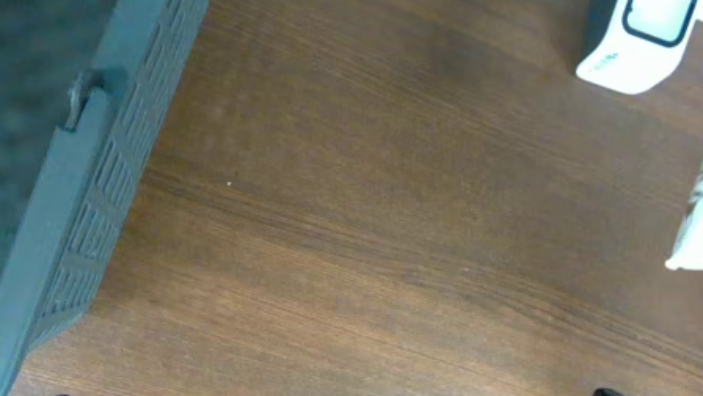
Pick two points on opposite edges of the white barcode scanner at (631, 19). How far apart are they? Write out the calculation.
Physical size ≈ 10.1 cm
Opposite edges: (590, 9), (689, 33)
Size in the image = √((689 − 590)² + (33 − 9)²) = 102 px
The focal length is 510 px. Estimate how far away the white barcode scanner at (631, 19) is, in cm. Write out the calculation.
Depth = focal length × physical size / size in the image = 510 × 10.1 / 102 = 50.5 cm
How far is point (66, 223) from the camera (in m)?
0.197
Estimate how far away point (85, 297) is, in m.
0.394
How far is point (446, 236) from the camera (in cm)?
51.7
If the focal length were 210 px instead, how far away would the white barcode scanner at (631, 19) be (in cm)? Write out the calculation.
Depth = focal length × physical size / size in the image = 210 × 10.1 / 102 = 20.8 cm
